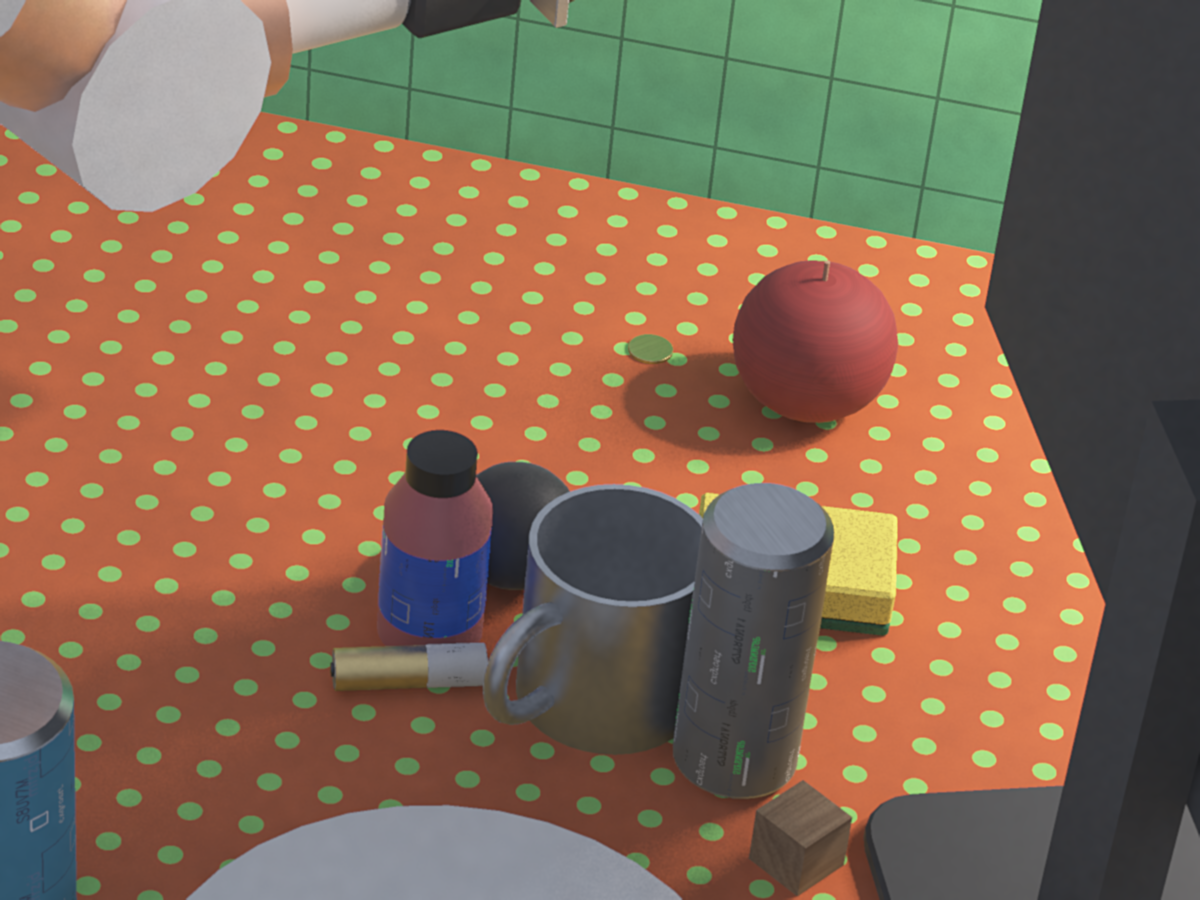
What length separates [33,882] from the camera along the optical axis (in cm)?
133.5

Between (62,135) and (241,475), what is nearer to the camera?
(62,135)

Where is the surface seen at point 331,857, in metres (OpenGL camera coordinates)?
(-0.107, -0.162, -1.406)

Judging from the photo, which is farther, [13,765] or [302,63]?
[302,63]

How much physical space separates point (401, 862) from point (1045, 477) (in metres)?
0.410

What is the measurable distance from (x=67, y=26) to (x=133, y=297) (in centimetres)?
41.4

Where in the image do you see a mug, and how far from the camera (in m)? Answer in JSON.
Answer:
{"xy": [593, 643], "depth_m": 1.451}

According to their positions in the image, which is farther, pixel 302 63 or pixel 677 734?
pixel 302 63

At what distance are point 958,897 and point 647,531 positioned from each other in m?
0.208

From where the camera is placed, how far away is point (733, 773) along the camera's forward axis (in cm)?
145.9

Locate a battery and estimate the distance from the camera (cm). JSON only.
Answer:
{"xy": [408, 666], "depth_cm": 149.8}

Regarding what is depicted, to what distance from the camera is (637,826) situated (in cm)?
145.6

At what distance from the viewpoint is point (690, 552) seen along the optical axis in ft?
4.904

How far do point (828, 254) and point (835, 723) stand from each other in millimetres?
348

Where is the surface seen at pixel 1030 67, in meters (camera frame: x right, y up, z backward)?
(0.178, 0.158, -1.460)

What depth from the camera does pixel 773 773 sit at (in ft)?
4.805

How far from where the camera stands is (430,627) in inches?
59.44

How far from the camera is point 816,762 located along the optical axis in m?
1.495

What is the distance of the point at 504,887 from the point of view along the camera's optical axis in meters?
1.408
